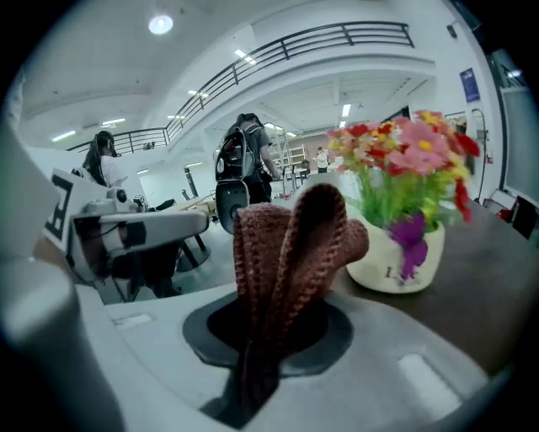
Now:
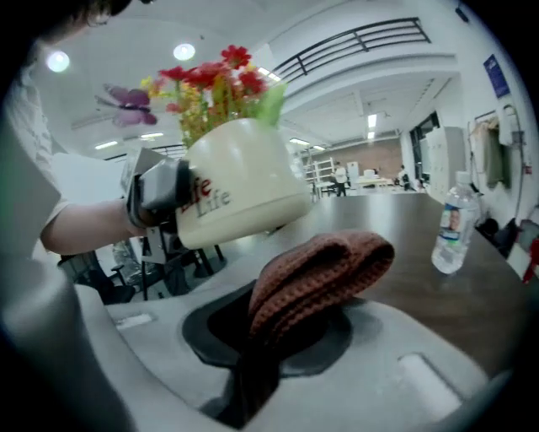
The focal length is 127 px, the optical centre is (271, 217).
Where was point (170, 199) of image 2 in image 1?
moved
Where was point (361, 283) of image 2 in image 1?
on the gripper
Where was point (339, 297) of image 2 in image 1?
on the gripper
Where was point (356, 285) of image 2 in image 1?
on the gripper
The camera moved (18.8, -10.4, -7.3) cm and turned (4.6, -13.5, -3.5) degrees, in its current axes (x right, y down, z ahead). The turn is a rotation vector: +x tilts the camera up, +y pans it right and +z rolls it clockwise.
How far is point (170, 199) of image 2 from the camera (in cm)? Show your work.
In image 1: it moved, so can't triangulate
Depth ≈ 5.6 cm
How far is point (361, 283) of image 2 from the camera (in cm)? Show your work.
In image 1: it moves with the camera, so can't triangulate
Depth ≈ 5.6 cm
